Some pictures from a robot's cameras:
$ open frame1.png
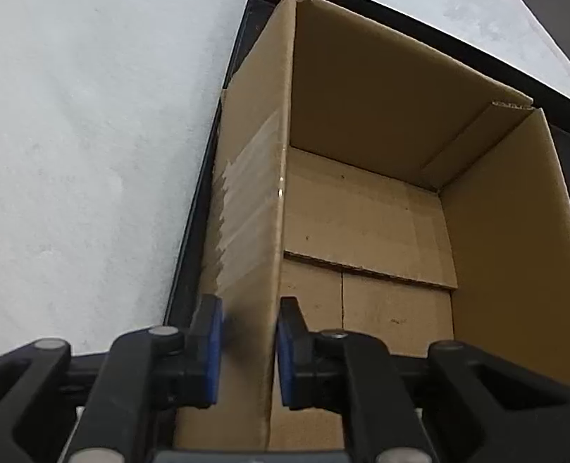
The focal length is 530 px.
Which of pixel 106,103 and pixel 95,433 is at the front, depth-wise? pixel 95,433
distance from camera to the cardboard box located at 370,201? 11.2 inches
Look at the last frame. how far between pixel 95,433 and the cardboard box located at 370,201 9.2 inches
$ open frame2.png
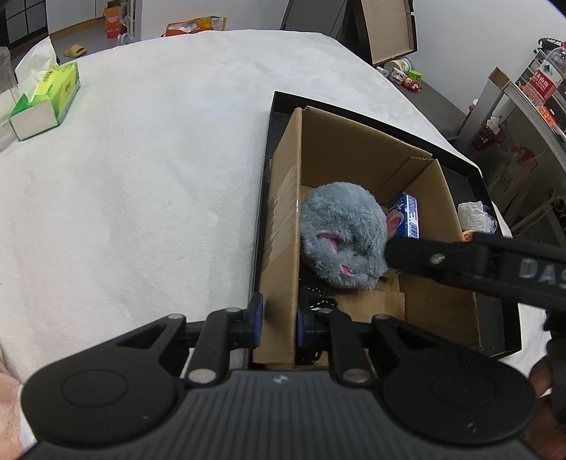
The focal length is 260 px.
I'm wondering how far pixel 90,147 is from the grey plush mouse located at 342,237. 12.3 inches
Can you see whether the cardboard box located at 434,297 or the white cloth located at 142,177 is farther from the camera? the white cloth
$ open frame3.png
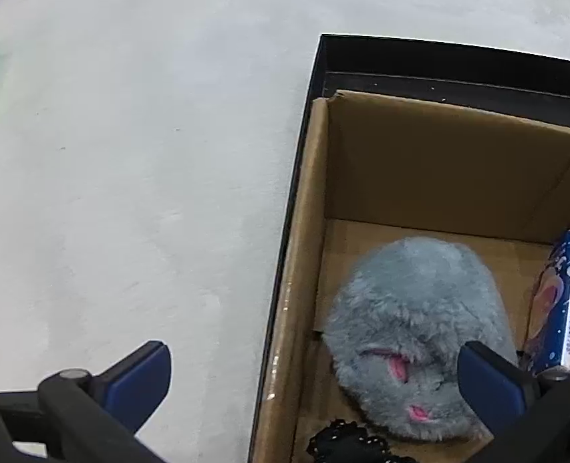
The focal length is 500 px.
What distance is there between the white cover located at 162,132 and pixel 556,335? 11.3 inches
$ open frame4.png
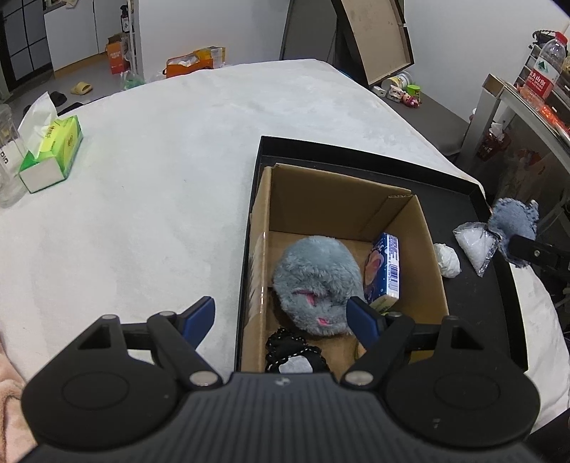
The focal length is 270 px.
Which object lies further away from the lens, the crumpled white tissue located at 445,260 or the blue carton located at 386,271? the crumpled white tissue
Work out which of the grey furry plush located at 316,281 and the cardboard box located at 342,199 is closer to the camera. the grey furry plush
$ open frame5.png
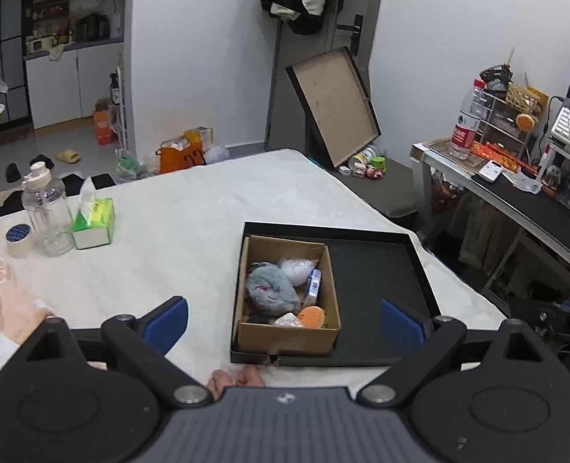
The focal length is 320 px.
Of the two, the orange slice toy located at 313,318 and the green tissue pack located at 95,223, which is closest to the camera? the orange slice toy
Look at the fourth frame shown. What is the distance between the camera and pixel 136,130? 15.6 inches
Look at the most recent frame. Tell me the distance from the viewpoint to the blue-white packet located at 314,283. 22.3 inches
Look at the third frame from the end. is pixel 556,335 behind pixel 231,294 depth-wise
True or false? false
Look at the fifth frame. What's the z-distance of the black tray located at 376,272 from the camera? 27.3 inches
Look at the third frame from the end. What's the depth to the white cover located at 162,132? 13.7 inches
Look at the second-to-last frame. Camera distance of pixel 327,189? 9.5 inches
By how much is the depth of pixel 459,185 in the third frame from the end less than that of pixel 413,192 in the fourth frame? 6.0 inches
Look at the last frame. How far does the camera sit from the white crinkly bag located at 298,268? 23.1 inches
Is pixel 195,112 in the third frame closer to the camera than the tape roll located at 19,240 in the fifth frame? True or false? true
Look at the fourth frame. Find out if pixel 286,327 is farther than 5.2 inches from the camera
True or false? true
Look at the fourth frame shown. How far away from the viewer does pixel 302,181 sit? 9.2 inches
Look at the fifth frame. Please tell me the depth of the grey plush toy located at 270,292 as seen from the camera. 21.1 inches
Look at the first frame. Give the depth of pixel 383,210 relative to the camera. 11.1 inches
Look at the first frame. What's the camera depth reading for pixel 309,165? 11.0 inches
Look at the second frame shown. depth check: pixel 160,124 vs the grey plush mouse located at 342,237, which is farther pixel 160,124
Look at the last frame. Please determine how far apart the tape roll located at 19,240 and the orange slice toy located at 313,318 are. 27.6 inches
